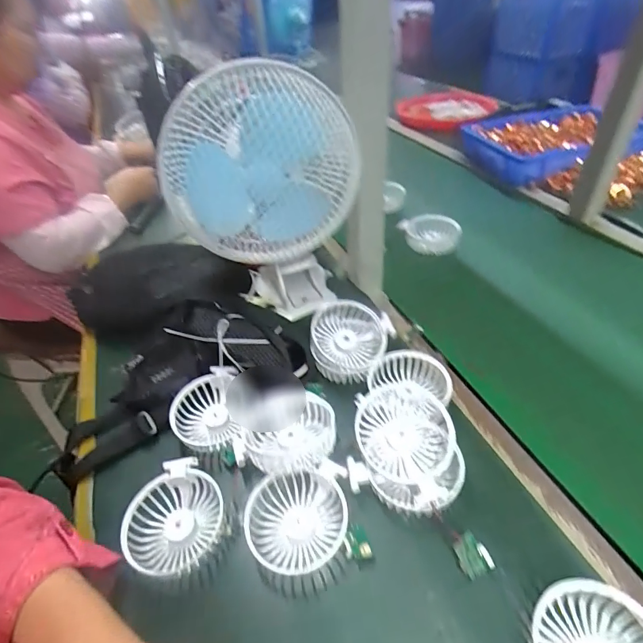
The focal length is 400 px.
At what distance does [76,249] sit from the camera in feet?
2.407

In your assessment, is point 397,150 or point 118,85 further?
point 118,85

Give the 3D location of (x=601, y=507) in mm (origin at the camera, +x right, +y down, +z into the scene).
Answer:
(352, 234, 502)

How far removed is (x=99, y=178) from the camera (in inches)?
34.97

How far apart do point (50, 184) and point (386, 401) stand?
28.71 inches

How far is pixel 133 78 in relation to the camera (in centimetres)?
169.1

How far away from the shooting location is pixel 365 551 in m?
0.338

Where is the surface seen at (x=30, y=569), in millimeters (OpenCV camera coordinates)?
(-195, 166, 267)

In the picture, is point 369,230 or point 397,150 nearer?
point 369,230

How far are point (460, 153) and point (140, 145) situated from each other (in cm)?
80.5

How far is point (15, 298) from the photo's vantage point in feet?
2.707

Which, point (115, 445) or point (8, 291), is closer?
point (115, 445)

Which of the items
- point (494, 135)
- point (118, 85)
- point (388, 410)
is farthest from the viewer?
point (118, 85)

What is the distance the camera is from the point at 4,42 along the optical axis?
2.122 feet

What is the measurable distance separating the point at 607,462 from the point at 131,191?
105.6 centimetres

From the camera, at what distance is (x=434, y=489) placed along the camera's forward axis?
1.137ft

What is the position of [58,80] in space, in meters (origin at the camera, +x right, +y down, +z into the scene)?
(-0.879, -0.805, 1.337)

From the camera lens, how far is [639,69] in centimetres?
55.2

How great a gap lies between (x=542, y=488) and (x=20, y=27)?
1.007 m

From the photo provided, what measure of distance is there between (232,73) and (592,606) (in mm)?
550

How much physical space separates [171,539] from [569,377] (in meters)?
0.522

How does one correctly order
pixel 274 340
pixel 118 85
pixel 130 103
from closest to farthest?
pixel 274 340 < pixel 130 103 < pixel 118 85

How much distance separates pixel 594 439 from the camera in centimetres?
52.0
